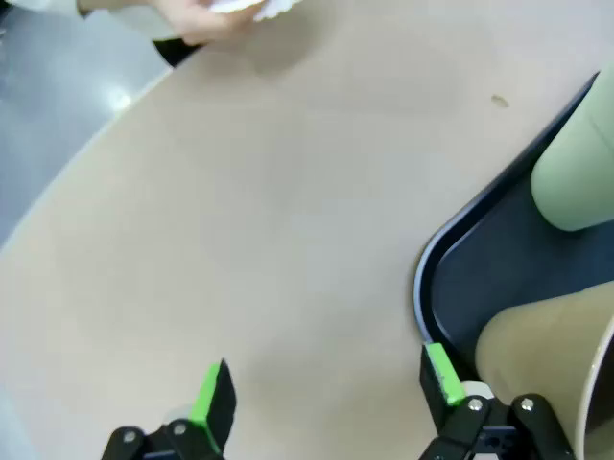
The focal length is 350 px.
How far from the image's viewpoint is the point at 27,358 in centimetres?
28.8

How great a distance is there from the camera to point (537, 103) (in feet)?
0.78

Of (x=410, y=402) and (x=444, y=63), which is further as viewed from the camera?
(x=444, y=63)

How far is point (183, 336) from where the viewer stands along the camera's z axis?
25.8cm

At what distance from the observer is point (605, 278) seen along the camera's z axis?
202 mm

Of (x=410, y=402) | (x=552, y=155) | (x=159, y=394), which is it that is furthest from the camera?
(x=159, y=394)

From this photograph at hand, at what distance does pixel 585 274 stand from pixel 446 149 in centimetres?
15.1

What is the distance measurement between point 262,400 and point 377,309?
0.11 metres

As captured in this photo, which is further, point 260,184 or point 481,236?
point 260,184

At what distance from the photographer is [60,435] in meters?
0.26

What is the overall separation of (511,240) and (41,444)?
52.2 centimetres

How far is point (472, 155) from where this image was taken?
0.24 metres

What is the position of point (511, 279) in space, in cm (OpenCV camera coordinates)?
(14.7, 3.1, 21.9)

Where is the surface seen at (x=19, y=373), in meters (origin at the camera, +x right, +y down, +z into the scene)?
(-0.340, 0.164, 0.288)

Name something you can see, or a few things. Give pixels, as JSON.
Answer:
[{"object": "brown cup", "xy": [537, 356]}]

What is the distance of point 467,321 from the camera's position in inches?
8.67

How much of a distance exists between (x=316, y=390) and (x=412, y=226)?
0.445 feet

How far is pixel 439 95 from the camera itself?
0.842 ft
